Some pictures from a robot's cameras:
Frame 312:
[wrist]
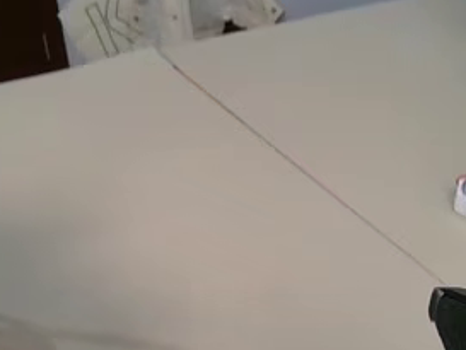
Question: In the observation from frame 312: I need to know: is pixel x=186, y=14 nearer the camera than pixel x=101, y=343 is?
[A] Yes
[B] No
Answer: [B] No

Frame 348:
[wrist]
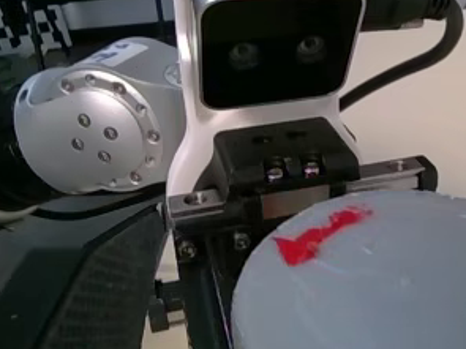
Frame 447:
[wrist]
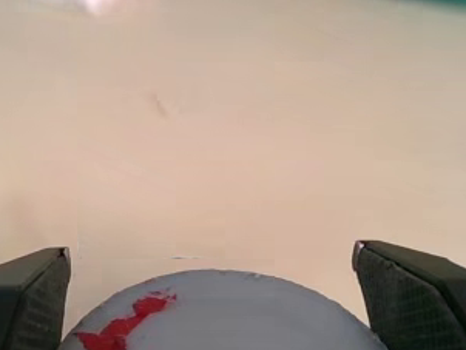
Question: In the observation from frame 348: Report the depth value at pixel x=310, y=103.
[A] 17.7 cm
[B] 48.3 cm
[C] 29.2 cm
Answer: [A] 17.7 cm

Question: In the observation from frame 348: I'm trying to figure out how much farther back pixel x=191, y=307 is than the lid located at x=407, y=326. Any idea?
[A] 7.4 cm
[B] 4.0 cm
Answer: [A] 7.4 cm

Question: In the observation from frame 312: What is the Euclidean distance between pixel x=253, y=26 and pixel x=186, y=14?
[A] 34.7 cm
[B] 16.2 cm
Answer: [B] 16.2 cm

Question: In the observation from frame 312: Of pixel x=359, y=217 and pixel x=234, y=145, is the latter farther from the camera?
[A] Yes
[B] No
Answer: [A] Yes

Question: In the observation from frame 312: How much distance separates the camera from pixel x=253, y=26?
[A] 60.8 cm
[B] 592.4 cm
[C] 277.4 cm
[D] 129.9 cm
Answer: [D] 129.9 cm

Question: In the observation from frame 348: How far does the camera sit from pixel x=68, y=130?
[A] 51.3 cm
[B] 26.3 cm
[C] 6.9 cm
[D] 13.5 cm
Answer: [B] 26.3 cm

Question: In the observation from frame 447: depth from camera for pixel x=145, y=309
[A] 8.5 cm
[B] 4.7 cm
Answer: [A] 8.5 cm

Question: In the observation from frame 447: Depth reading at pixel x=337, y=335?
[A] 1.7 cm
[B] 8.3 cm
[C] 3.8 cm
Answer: [B] 8.3 cm

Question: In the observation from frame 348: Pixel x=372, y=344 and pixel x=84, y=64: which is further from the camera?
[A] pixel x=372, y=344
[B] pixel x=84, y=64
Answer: [B] pixel x=84, y=64

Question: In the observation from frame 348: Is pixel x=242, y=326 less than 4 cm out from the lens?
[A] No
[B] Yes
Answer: [A] No

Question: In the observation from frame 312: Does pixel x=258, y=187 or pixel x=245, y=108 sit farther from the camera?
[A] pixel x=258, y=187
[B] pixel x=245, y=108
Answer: [B] pixel x=245, y=108

